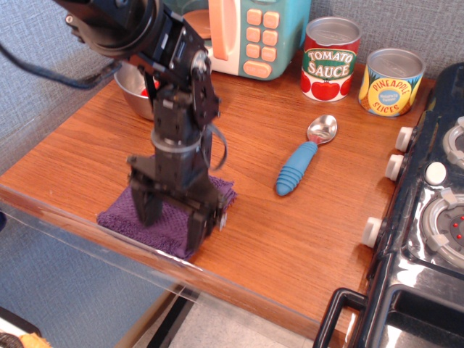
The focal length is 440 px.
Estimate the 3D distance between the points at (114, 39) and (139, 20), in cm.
1.7
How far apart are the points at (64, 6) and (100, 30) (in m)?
0.02
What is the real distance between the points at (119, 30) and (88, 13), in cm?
1.6
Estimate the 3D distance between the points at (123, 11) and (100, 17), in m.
0.01
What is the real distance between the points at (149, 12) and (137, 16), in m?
0.008
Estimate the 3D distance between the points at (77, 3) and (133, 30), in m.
0.03
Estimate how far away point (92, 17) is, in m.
0.22
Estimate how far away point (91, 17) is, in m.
0.22
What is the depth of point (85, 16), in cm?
22.4
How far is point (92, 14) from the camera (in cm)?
21.7
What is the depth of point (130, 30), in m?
0.23
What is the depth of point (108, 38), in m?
0.23
